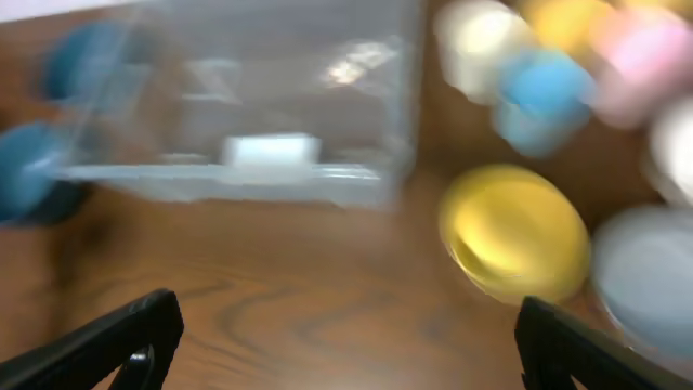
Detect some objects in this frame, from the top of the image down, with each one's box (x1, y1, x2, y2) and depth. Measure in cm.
clear plastic container: [58, 0, 422, 206], 54.6 cm
yellow cup: [521, 0, 613, 58], 36.7 cm
white cup: [434, 0, 534, 104], 37.6 cm
pink cup: [592, 8, 693, 129], 33.1 cm
dark blue cup: [40, 22, 121, 101], 61.2 cm
light blue cup: [494, 51, 594, 157], 33.7 cm
white cup: [650, 96, 693, 206], 33.6 cm
dark blue cup: [0, 122, 90, 226], 55.1 cm
yellow bowl: [440, 166, 589, 304], 36.2 cm
light blue cup: [591, 206, 693, 380], 33.1 cm

